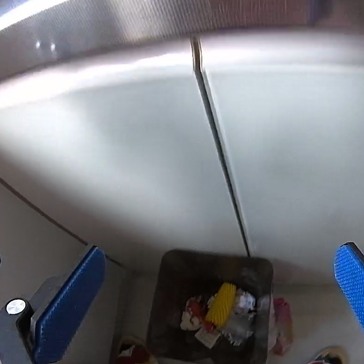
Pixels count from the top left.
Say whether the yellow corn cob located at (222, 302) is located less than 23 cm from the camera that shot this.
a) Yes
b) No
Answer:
b
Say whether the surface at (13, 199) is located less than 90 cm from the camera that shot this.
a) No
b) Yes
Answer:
b
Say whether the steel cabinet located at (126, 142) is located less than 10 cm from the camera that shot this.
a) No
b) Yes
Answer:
a
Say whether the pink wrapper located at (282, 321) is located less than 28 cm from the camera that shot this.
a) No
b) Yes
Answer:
a
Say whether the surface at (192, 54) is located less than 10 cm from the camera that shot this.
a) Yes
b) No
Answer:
b
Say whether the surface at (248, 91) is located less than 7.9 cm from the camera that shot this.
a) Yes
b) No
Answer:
b
